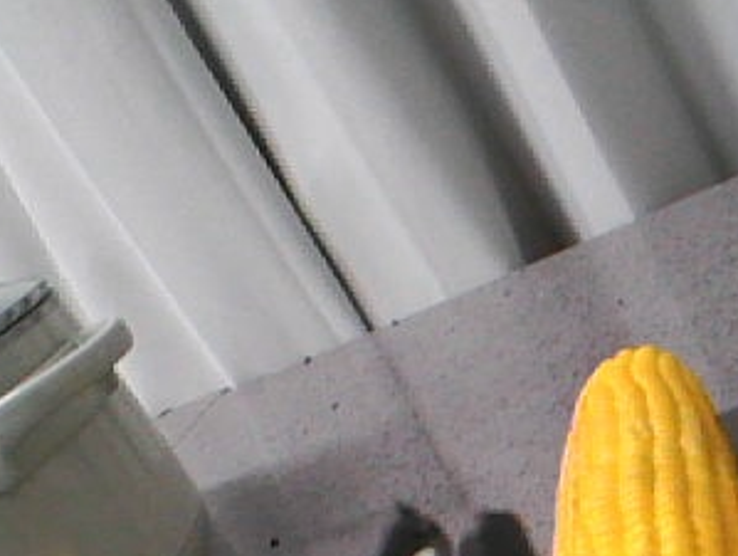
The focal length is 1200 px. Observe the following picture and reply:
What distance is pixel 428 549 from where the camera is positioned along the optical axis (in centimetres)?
10.7

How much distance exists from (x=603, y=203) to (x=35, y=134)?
366mm

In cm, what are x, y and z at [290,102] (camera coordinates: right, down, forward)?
(-4.7, -10.5, 72.8)

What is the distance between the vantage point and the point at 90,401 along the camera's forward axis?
40.8 cm

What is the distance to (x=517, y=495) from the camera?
0.430 meters

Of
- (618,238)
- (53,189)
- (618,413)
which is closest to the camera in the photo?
(618,413)

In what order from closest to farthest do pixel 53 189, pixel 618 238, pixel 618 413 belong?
pixel 618 413 < pixel 618 238 < pixel 53 189

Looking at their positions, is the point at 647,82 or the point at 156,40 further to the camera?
the point at 156,40

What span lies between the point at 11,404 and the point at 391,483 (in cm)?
17.7

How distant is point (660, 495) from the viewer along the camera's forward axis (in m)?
0.279

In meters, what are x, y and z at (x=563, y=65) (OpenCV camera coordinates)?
(0.109, -0.119, 0.670)

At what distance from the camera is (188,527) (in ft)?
1.474

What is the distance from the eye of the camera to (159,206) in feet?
2.499

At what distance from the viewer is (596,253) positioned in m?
0.655

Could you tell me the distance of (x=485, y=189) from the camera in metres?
0.724

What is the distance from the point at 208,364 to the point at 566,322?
11.97 inches

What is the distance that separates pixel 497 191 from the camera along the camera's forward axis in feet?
2.389

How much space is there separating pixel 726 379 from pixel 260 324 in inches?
15.65

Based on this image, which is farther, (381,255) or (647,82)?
(381,255)

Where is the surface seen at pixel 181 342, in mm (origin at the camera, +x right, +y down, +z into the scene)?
(-123, 42, 804)

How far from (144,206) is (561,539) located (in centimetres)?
52.1

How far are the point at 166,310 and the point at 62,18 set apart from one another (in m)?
0.193

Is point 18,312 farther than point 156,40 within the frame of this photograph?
No
